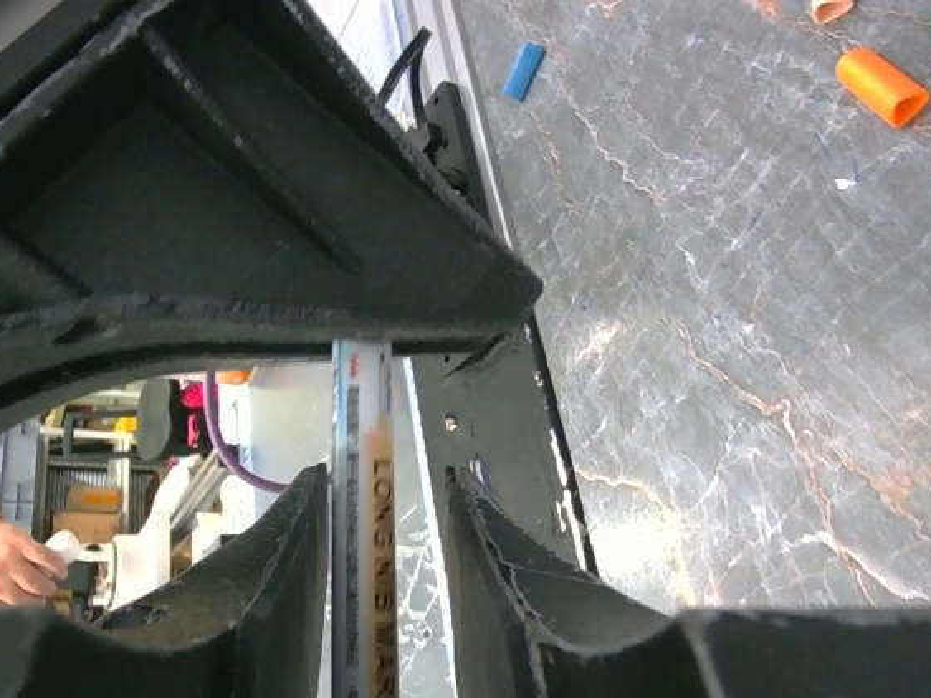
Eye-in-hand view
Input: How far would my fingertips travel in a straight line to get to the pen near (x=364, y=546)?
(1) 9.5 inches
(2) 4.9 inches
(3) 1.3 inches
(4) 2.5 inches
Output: 3
